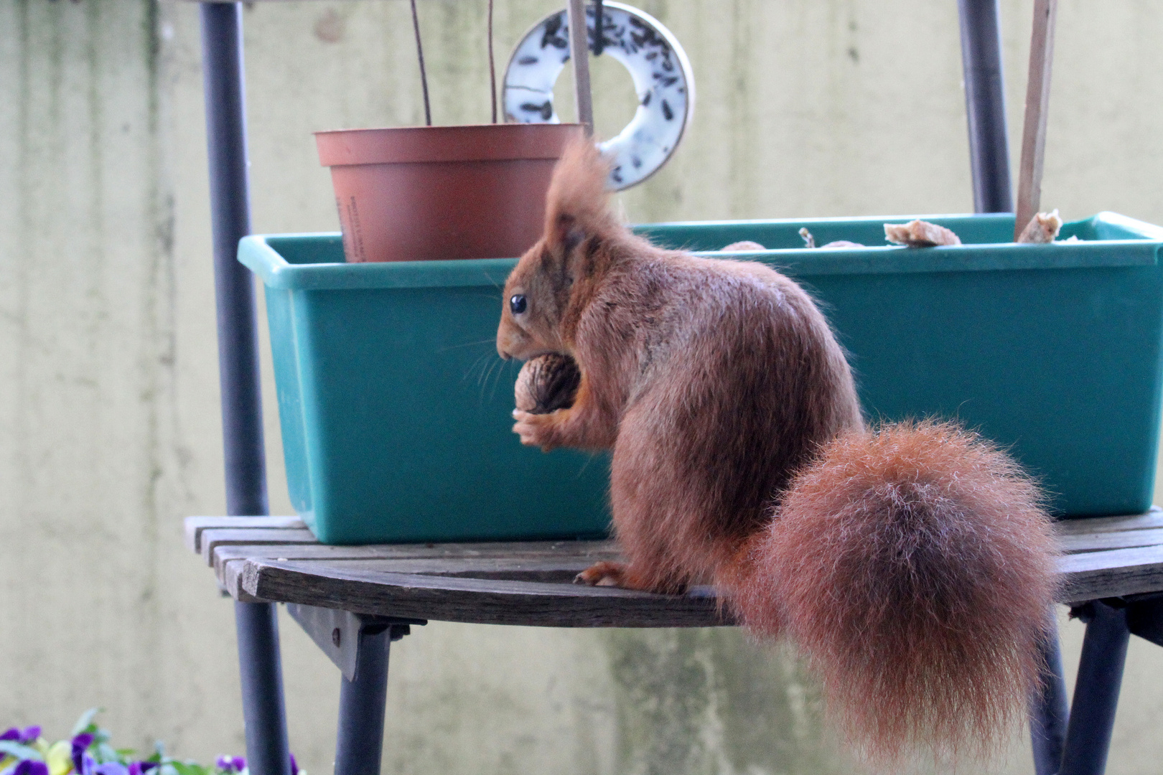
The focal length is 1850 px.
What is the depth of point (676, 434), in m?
0.905
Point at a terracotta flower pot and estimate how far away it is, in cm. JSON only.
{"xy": [441, 187], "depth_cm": 103.3}
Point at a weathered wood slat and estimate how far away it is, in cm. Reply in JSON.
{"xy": [474, 598], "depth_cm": 88.0}
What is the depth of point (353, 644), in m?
0.936
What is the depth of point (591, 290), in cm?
97.6
